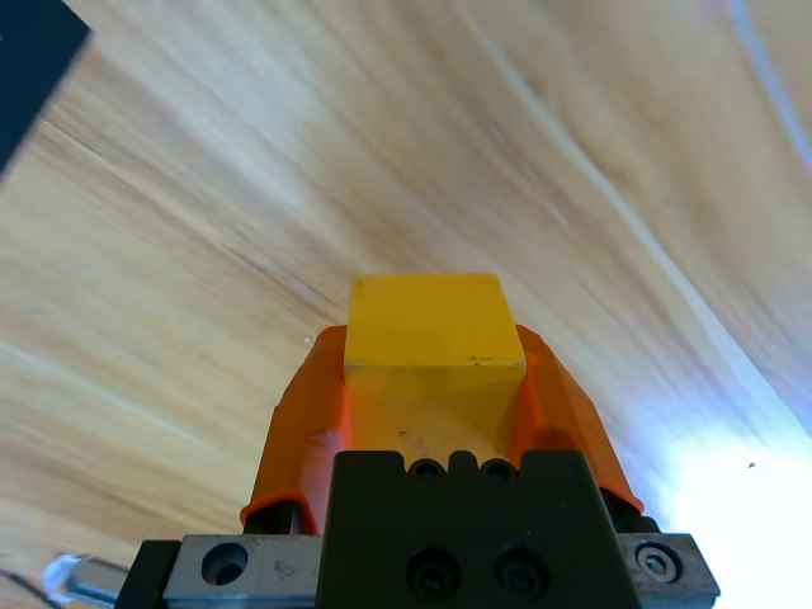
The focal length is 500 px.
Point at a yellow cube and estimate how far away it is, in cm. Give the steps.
Pixel: (433, 354)
Edge pixels: (345, 369), (524, 369)
Size in pixels = 524 - 345 = 179 px
Real size ≈ 4.2 cm
Distance from the camera = focal length * real size / size in pixels = 500 * 4.2 / 179 = 11.7 cm
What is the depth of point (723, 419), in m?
0.28
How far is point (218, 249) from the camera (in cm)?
19.6
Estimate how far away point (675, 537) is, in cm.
8.0
